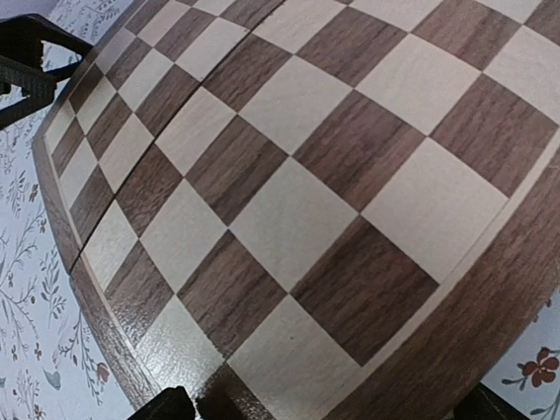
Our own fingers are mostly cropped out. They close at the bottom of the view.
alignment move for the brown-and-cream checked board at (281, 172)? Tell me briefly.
0.012 m left and 0.060 m up, roughly.
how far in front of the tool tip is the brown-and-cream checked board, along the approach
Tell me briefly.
Still 0.040 m.
